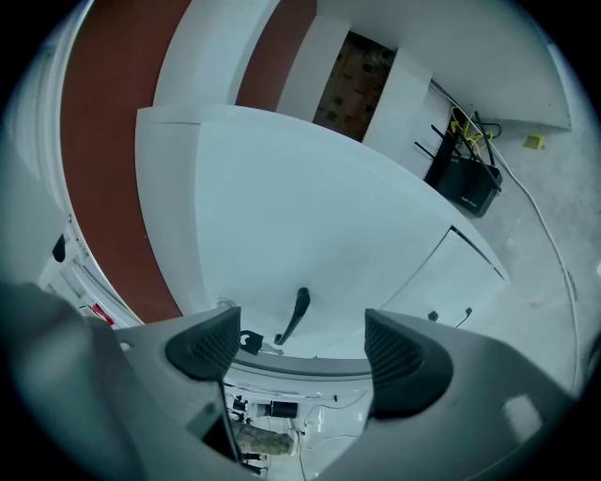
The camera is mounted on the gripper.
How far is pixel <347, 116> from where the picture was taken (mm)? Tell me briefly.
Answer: Seen from the camera, pixel <347, 116> lies at a depth of 442 mm.
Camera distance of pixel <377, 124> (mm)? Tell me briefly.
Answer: The distance from the camera to pixel <377, 124> is 357 mm.
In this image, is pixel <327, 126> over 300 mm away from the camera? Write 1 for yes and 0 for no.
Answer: 1
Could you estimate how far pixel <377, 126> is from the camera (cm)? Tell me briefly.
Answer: Measured from the camera, pixel <377, 126> is 36.1 cm away.
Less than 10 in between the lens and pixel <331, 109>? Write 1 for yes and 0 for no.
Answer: 0
